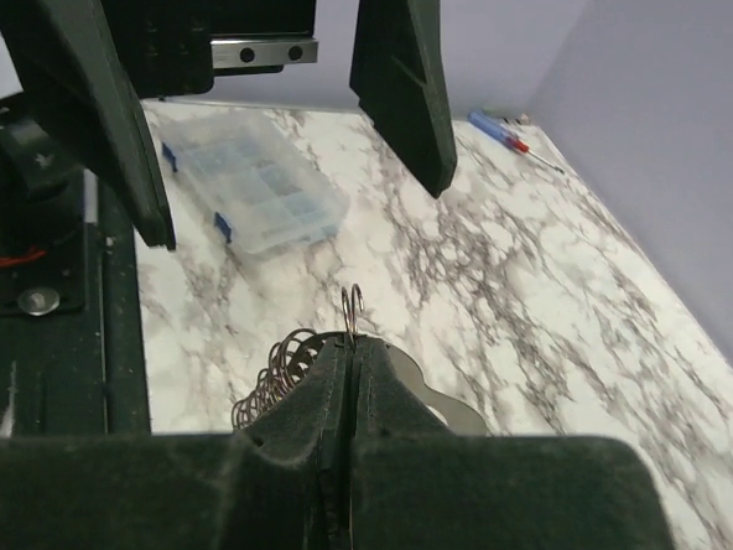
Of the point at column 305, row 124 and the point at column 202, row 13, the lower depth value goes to the point at column 202, row 13.
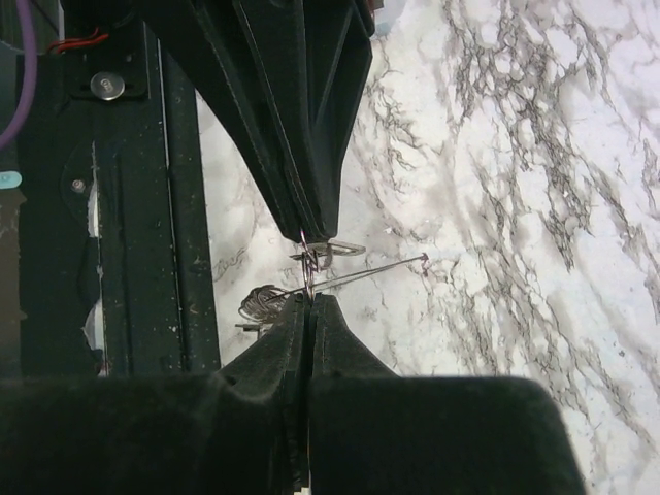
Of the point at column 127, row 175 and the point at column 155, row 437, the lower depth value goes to the point at column 155, row 437.
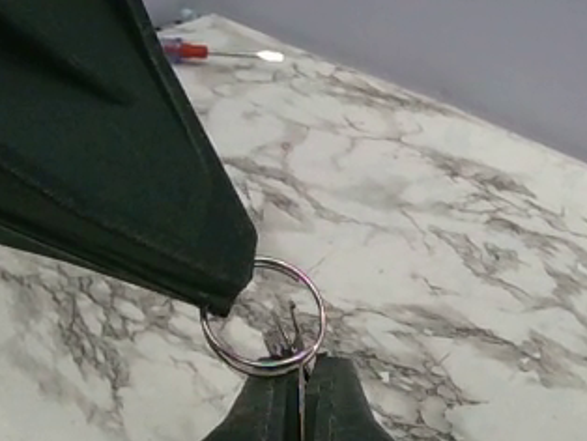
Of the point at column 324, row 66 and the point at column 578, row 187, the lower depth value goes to the point at column 578, row 187.
